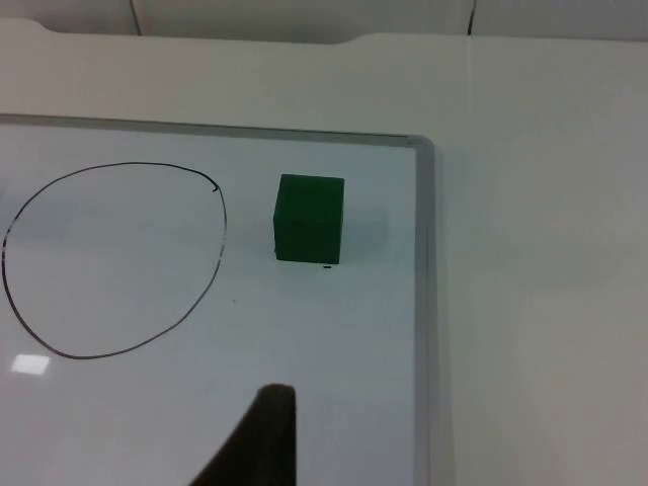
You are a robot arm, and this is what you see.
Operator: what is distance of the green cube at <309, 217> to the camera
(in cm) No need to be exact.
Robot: around 45 centimetres
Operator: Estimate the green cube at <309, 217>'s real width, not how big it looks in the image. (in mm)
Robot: around 51 millimetres
